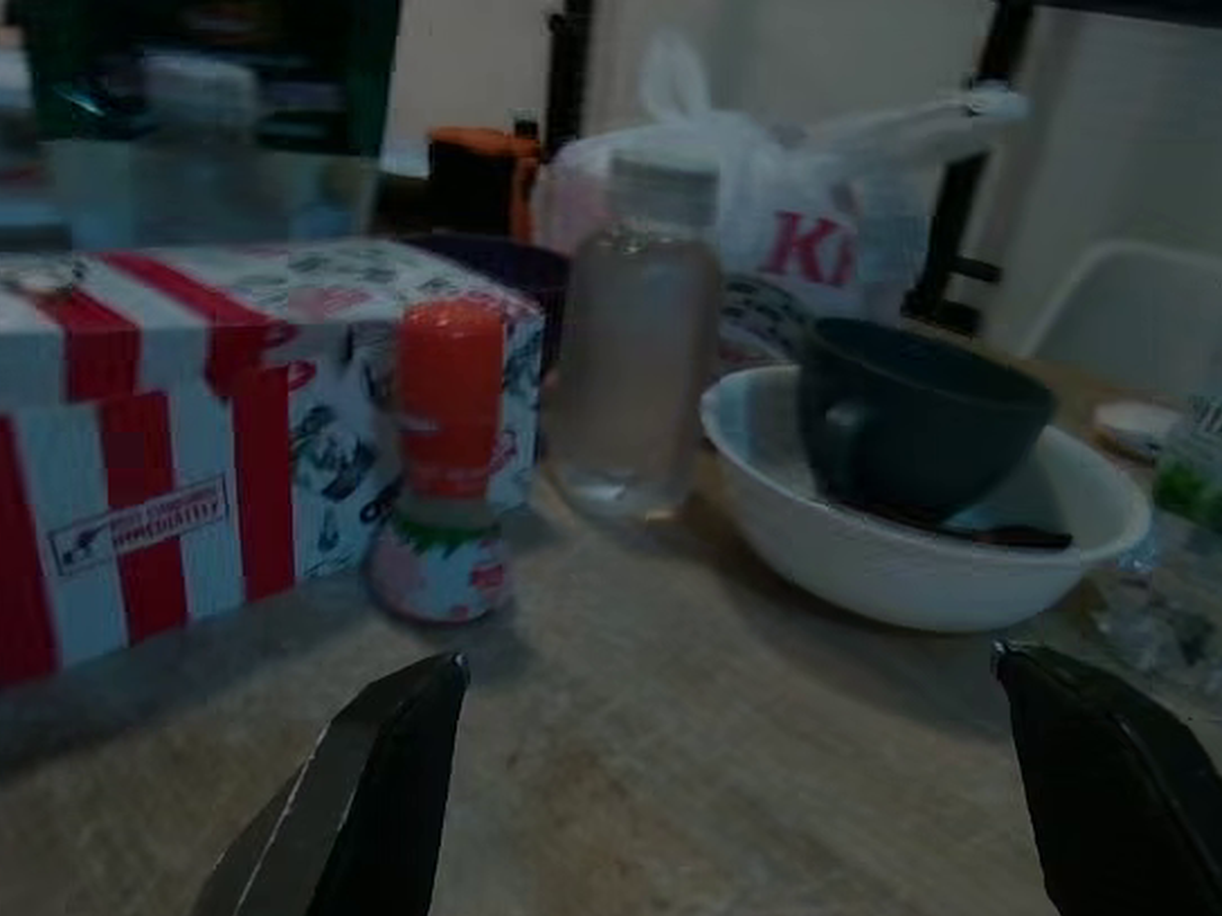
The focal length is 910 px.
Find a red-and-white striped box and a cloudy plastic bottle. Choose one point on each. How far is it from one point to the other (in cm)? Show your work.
Red-and-white striped box: pixel (178, 426), depth ≈ 28.0 cm
Cloudy plastic bottle: pixel (635, 338), depth ≈ 37.2 cm
Offset in the image plane ≈ 14.7 cm
Depth offset = 37.2 − 28.0 = 9.2 cm
Distance = √(offset in the image plane² + depth offset²) = √(14.7² + 9.2²) = 17.3 cm
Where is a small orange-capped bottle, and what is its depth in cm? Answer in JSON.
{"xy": [444, 462], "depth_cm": 30.8}
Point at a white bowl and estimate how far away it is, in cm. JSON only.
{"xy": [908, 577], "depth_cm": 33.1}
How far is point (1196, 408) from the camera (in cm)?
33.3
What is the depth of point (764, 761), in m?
0.289
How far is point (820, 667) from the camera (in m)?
0.339
